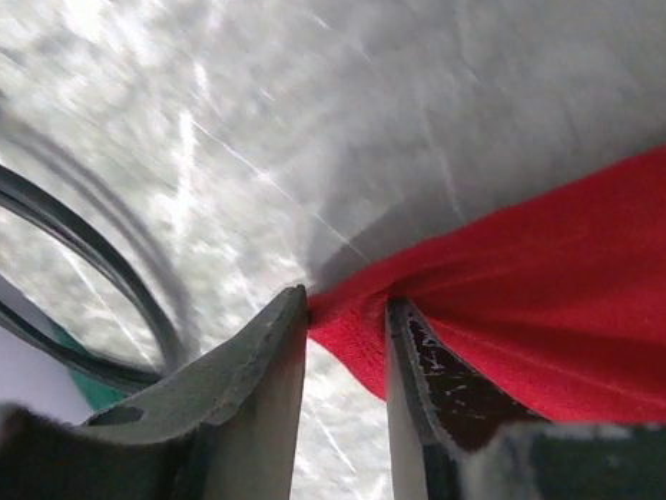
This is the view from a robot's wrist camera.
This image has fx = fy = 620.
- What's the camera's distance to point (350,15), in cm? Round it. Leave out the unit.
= 10
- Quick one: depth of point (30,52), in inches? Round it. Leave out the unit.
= 6
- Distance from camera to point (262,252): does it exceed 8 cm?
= Yes.
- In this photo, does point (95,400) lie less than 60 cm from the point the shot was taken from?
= Yes.
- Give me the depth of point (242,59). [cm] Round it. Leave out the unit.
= 12
